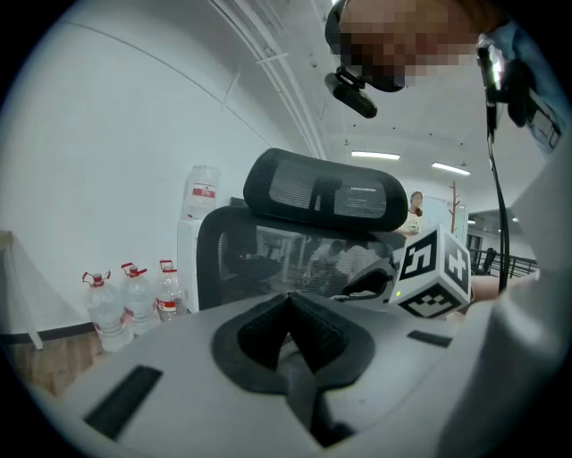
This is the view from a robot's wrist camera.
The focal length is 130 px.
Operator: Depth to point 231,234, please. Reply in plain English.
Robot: Depth: 10.0 inches.
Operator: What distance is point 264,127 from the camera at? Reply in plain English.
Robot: Depth: 67.3 inches.
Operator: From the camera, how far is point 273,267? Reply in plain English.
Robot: Approximately 10.2 inches.
